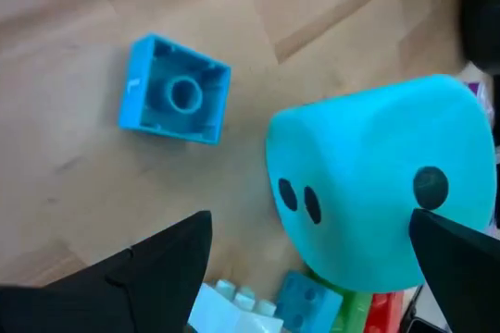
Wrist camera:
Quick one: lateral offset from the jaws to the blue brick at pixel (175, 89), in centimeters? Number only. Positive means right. -5.0
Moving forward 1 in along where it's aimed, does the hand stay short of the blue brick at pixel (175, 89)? no
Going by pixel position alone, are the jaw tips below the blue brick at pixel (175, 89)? yes
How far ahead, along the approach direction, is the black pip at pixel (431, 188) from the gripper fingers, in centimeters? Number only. 0.8
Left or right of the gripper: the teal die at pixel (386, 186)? right
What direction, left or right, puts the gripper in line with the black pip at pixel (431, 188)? right
